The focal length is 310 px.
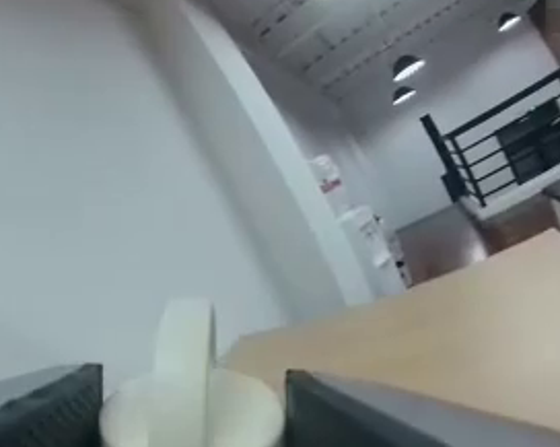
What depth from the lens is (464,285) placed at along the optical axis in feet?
2.396

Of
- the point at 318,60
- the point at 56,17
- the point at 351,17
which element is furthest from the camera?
the point at 318,60

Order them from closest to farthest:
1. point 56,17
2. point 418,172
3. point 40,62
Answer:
point 40,62, point 56,17, point 418,172

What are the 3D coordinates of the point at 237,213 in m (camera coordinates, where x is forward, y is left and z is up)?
(1.366, 0.182, 0.046)

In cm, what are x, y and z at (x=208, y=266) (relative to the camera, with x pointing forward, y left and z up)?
(106.7, 24.3, -15.3)

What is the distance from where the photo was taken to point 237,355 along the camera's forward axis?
3.052 feet

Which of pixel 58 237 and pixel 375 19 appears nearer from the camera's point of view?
pixel 58 237

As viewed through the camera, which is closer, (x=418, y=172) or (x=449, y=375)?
(x=449, y=375)

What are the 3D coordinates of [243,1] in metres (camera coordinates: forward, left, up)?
(2.295, 0.209, 1.857)

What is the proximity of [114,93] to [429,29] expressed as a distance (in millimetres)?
5181

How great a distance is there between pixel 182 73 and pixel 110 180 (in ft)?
2.684

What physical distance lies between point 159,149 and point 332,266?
0.883m

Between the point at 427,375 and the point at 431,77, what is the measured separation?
5.210m

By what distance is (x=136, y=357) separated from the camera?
2.269 ft

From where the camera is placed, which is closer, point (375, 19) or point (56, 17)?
point (56, 17)

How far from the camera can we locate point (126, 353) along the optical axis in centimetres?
67.2

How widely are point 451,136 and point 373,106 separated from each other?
2.173 meters

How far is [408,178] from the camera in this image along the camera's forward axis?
4895 millimetres

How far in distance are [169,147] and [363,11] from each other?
11.362 ft

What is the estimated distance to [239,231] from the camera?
1.318m

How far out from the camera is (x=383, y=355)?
0.641 m

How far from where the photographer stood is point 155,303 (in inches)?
31.86

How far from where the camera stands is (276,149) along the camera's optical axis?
144.1 cm
